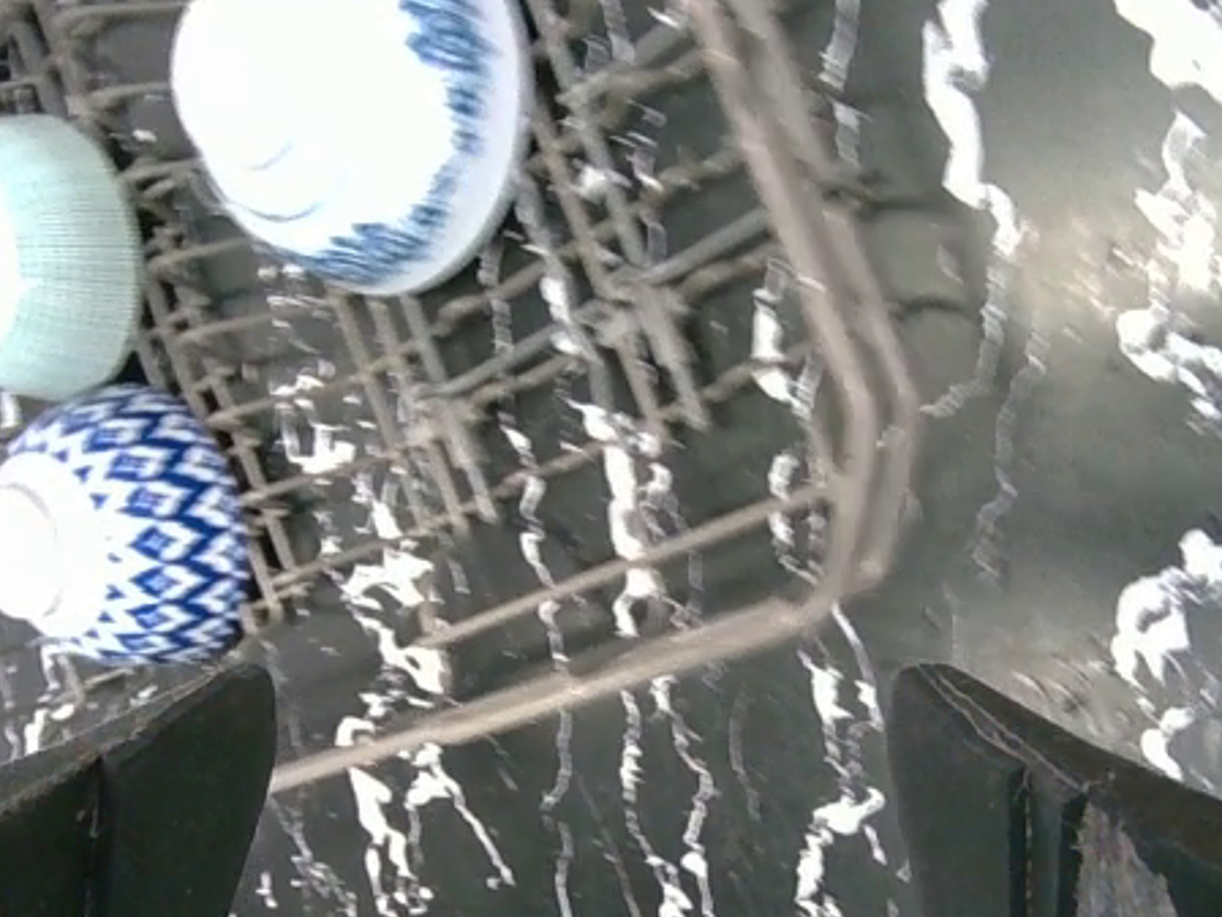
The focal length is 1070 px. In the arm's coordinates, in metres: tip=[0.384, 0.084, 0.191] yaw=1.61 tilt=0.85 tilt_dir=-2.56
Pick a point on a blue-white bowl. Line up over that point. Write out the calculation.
Blue-white bowl: pixel (349, 58)
Going straight down, the gripper lands at: (913, 522)
Gap right in the image ≈ -0.141 m
Gap up in the image ≈ 0.125 m
Image right, in the arm's axes = (cos(yaw), sin(yaw)) = (cos(1.61), sin(1.61)) = (-0.039, 0.999)
Image up, in the arm's axes = (-sin(yaw), cos(yaw)) = (-0.999, -0.039)
Move = gap right × image right + gap up × image up = -0.141 × (-0.039, 0.999) + 0.125 × (-0.999, -0.039) = (-0.119, -0.146) m
Goal = tip + move = (0.384, 0.084) + (-0.119, -0.146) = (0.265, -0.062) m
Distance to move = √((-0.119)² + (-0.146)²) = 0.188 m
Lined up already (within 0.02 m)? 0.188 ≥ 0.02, so no
